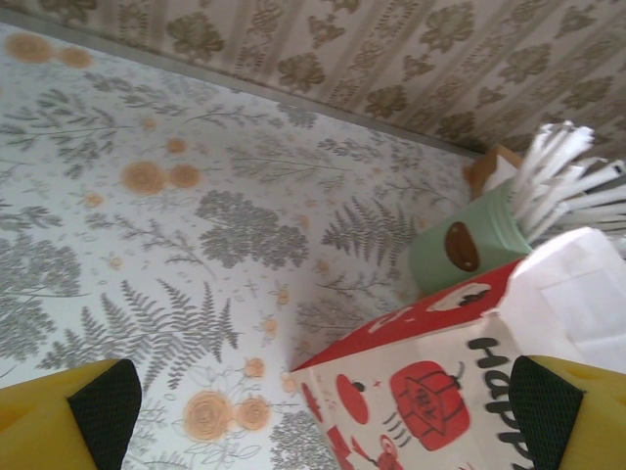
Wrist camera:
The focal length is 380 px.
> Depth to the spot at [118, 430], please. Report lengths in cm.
8.7 cm
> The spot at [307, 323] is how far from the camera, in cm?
40.5 cm
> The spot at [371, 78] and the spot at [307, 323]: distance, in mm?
354 mm
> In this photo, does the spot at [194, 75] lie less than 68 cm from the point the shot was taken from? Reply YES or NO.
YES
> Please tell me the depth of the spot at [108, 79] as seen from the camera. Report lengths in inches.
16.4 in
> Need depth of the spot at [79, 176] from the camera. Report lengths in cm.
36.3 cm
